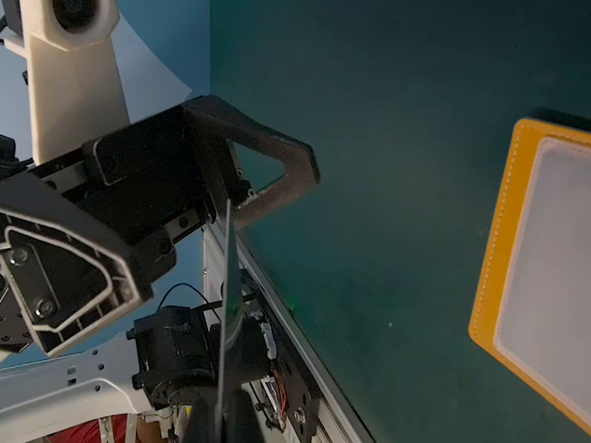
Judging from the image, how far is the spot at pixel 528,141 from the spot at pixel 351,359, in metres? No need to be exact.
Roughly 0.22 m in a straight line.

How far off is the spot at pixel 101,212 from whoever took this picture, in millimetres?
175 mm or so.

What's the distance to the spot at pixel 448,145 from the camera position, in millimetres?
Approximately 247 mm.

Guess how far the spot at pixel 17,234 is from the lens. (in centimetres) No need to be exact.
14 cm or so.

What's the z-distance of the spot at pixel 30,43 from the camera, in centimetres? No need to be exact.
The spot at pixel 30,43 sits about 15 cm away.

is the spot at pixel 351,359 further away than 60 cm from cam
no

